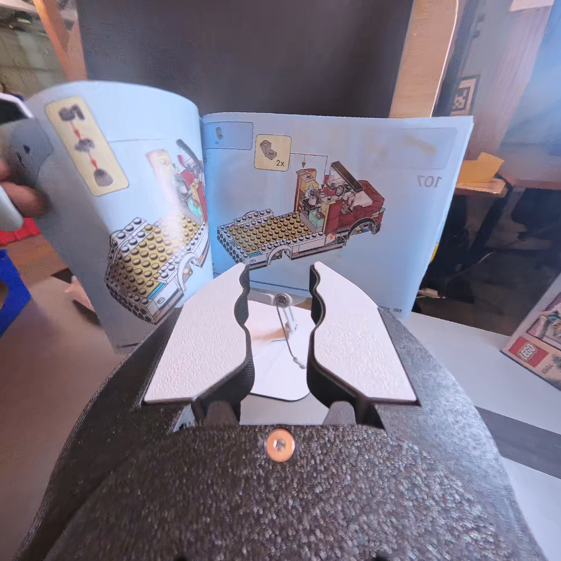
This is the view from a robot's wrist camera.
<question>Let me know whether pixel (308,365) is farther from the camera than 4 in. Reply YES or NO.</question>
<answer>NO</answer>
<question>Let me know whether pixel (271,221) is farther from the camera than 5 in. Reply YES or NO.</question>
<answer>YES</answer>
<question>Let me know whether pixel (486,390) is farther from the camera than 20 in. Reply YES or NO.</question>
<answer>NO</answer>
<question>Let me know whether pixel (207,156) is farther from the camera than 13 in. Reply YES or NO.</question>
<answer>NO</answer>
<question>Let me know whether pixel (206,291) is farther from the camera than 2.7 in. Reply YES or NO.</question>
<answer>YES</answer>
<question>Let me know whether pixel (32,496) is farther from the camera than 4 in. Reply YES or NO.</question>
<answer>YES</answer>
